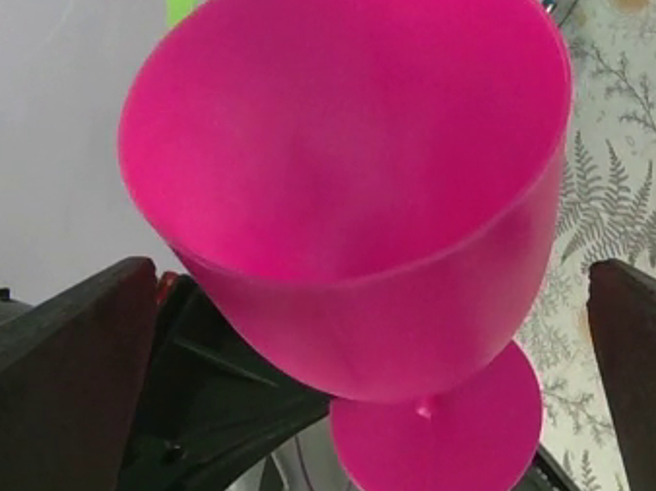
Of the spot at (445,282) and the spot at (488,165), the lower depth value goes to the spot at (445,282).
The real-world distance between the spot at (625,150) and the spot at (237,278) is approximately 457 millimetres.
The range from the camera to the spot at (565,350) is 568 millimetres.
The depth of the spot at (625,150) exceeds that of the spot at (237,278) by 393 millimetres.
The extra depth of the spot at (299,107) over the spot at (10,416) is 85 millimetres.
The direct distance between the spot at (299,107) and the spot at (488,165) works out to 46 millimetres.
